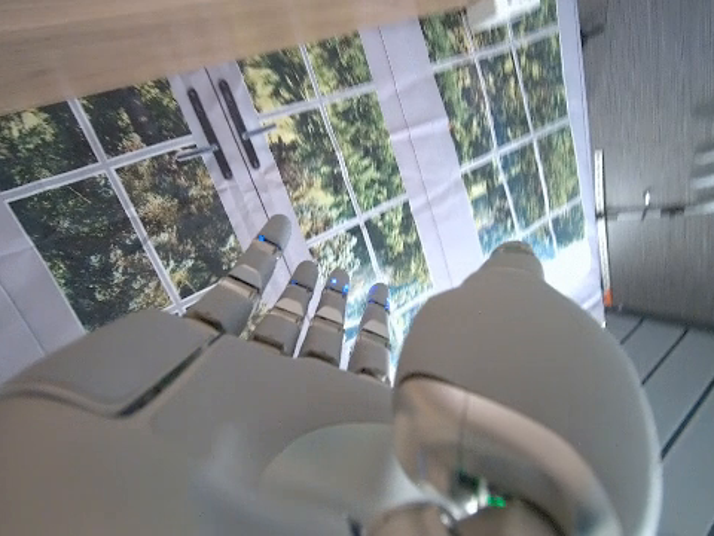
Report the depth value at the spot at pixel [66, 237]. Roughly 0.44 metres.
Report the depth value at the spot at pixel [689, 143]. Roughly 1.45 metres.
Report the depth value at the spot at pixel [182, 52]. Roughly 0.43 metres.
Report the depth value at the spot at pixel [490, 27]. Roughly 0.73 metres.
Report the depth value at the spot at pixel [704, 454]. Roughly 1.23 metres.
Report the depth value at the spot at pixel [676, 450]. Roughly 1.27 metres.
